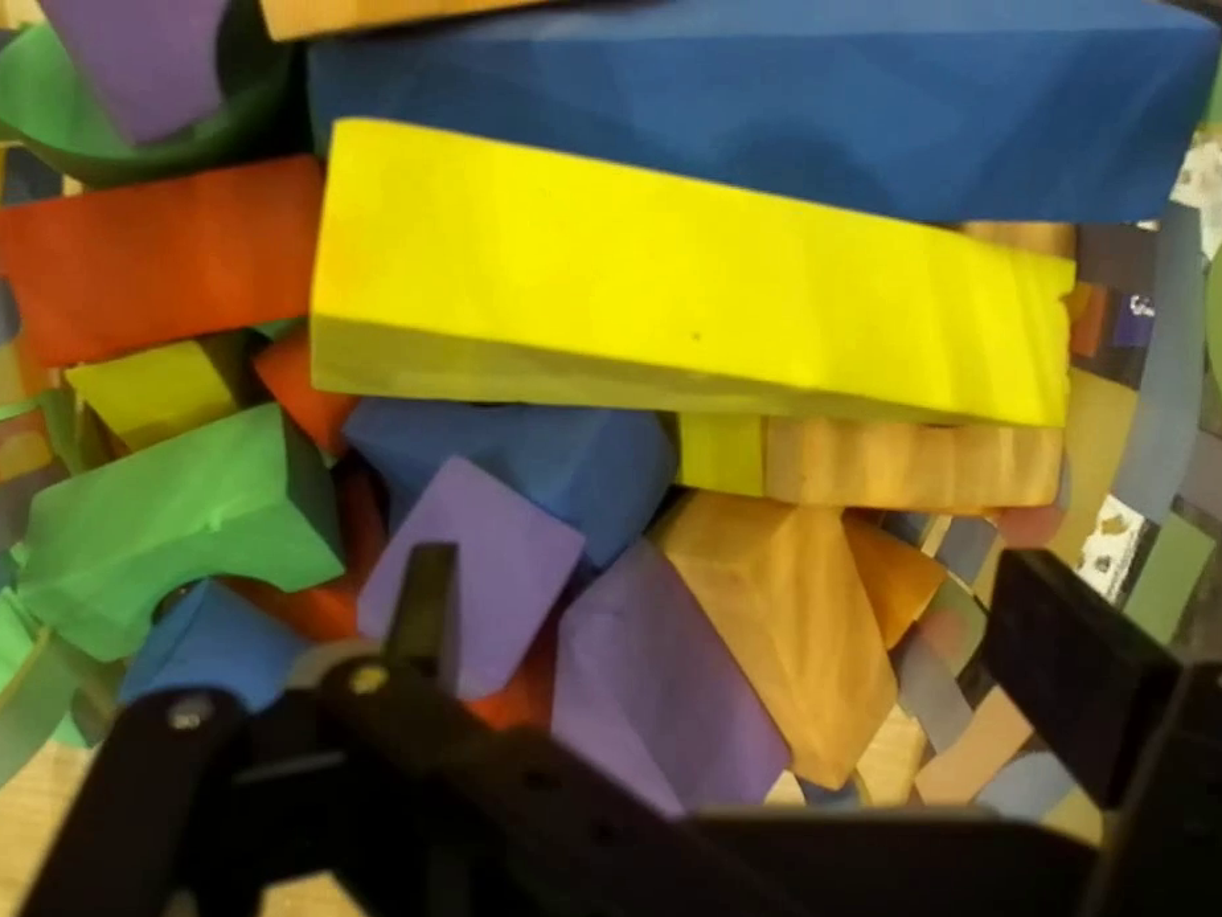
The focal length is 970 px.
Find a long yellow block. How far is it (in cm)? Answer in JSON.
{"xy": [689, 278], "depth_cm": 18.4}
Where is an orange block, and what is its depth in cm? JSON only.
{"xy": [782, 623], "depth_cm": 24.1}
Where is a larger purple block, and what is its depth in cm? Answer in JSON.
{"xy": [661, 690], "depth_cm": 24.1}
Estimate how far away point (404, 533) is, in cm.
21.4
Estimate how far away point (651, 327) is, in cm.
18.2
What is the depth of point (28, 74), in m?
0.216
